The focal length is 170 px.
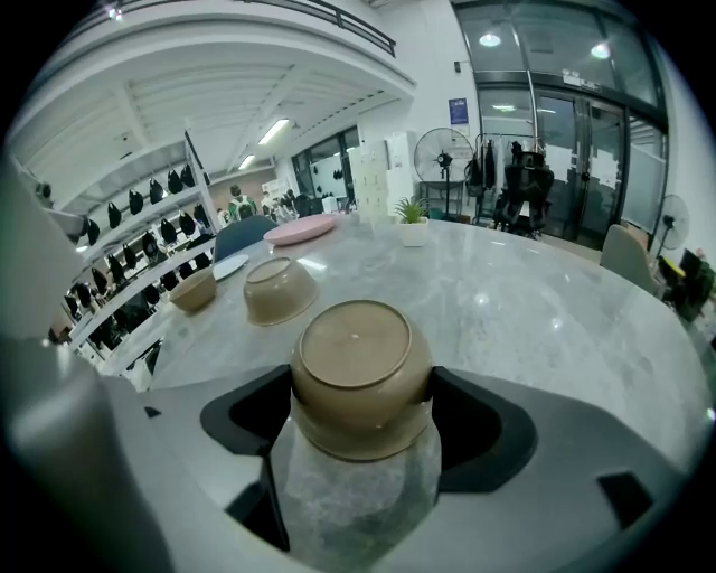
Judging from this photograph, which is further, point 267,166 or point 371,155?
point 267,166

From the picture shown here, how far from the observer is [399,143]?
237.0 centimetres

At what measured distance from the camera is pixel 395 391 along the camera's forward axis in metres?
0.065

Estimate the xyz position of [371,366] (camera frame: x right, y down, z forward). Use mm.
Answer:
(5, 35, 69)

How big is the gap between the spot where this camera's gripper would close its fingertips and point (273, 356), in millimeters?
96

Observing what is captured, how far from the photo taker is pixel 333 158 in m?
3.856

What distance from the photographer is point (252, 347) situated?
167 mm

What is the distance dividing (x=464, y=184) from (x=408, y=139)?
1.214 m

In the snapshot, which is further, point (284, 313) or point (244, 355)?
point (284, 313)

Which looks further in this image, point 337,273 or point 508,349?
point 337,273

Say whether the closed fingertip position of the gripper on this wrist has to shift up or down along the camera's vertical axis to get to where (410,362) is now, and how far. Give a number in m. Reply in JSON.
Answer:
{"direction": "up", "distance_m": 0.018}

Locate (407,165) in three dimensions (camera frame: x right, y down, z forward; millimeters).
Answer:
(832, -2069, 2498)

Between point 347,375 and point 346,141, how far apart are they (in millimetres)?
4881

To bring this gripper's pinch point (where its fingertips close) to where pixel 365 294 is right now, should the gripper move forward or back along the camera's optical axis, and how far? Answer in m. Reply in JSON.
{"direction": "forward", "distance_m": 0.107}

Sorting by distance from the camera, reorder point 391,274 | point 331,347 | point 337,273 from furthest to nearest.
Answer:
point 337,273 > point 391,274 > point 331,347

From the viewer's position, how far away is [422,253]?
279mm

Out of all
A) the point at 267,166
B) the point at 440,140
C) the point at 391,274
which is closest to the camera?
the point at 391,274

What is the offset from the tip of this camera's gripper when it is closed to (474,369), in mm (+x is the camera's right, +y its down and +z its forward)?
(98, 14, 3)

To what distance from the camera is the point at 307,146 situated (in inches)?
151.39

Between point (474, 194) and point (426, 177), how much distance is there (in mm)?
925

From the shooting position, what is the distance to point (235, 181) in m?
3.912

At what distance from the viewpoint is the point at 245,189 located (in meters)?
4.166

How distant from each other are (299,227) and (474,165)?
9.734 feet

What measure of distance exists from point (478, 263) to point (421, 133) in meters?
3.443

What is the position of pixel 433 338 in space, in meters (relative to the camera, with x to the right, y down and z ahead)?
(0.067, 0.049, 0.143)

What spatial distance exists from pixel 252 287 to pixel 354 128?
15.323 feet

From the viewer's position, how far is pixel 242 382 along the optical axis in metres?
0.131
